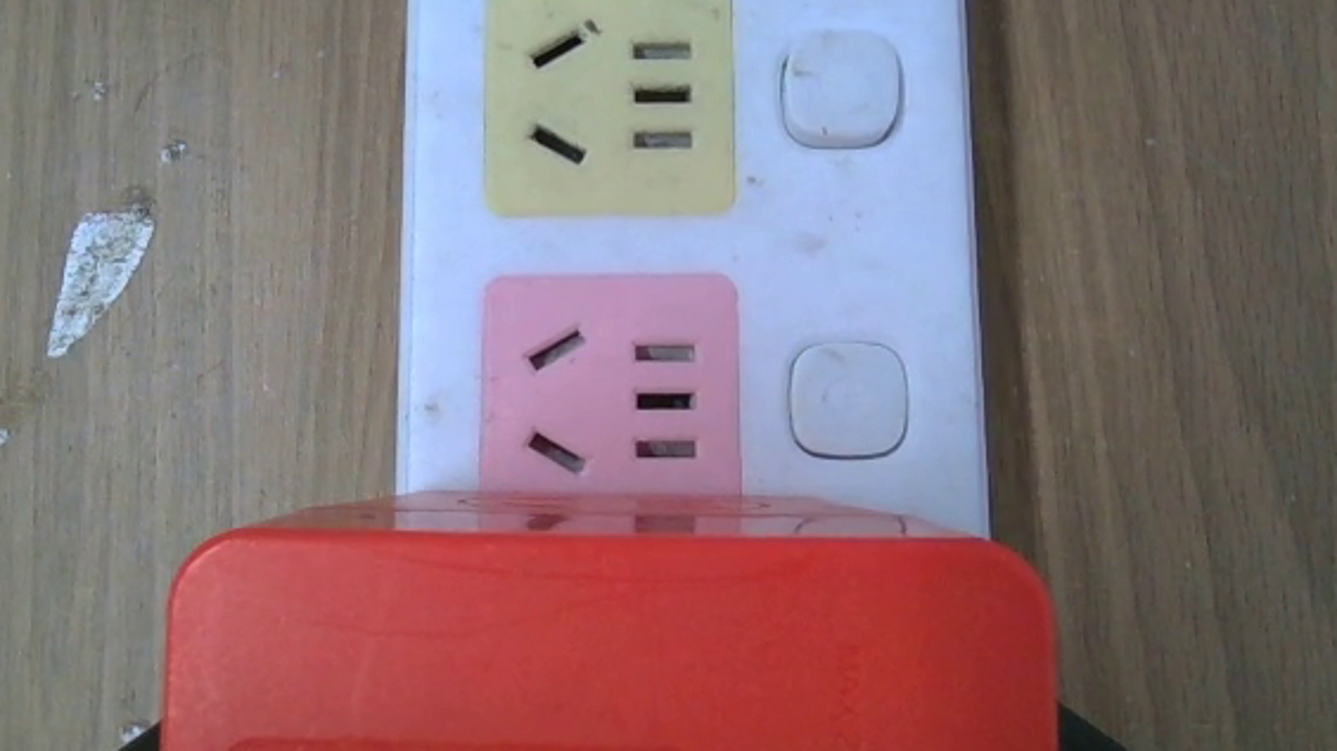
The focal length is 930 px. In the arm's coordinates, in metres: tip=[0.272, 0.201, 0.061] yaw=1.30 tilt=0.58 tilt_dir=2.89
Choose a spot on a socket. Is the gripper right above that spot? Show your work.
Socket: at (608, 69)
Where the gripper would land: (603, 698)
Gap right in the image: about 0.001 m
Gap up in the image: about 0.078 m
Image right, in the arm's axes = (cos(yaw), sin(yaw)) = (cos(1.30), sin(1.30)) = (0.267, 0.964)
Image up, in the arm's axes = (-sin(yaw), cos(yaw)) = (-0.964, 0.267)
Move = gap right * image right + gap up * image up = 0.001 * (0.267, 0.964) + 0.078 * (-0.964, 0.267) = (-0.075, 0.022) m
New position = tip + move = (0.272, 0.201) + (-0.075, 0.022) = (0.197, 0.223) m
Length of the move = sqrt((-0.075)^2 + 0.022^2) = 0.078 m
Lined up (within 0.02 m)? 0.078 >= 0.02, so no
